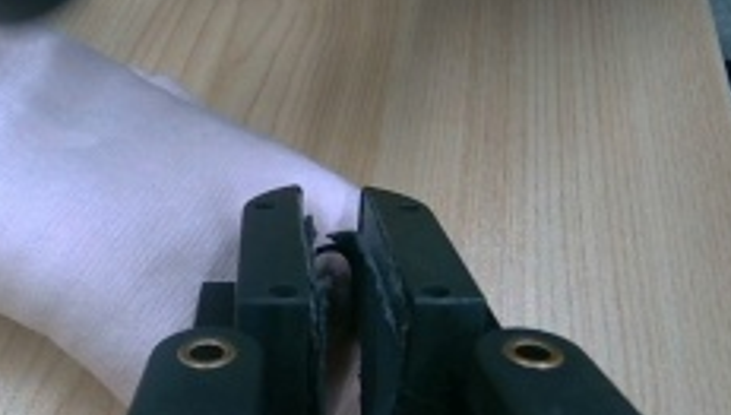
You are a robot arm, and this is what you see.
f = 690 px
**depth from camera for pixel column 612, row 178
Options: 15.5 cm | 23.9 cm | 10.1 cm | 6.6 cm**
15.5 cm

**Estimate how far pixel column 147, row 299 lies from pixel column 647, row 267 in the physical scene.
Options: 5.1 cm | 9.8 cm**
9.8 cm

**what's the real distance pixel column 555, row 134 to pixel column 321, row 49
Options: 5.7 cm | 10.7 cm**
5.7 cm

**From where this photo was taken, how far away is pixel column 485, row 327?
Options: 14.3 cm | 27.1 cm | 7.5 cm**
7.5 cm

**How far is pixel column 321, row 49 from where the picture was taken?
Options: 11.5 cm | 16.6 cm**
16.6 cm

**How far is pixel column 647, row 267 from where the picture was taken?
Options: 7.4 cm | 14.2 cm | 3.9 cm | 27.3 cm**
14.2 cm

**What's the camera depth reading for pixel column 555, row 134?
Options: 8.5 cm | 30.6 cm | 16.1 cm**
16.1 cm

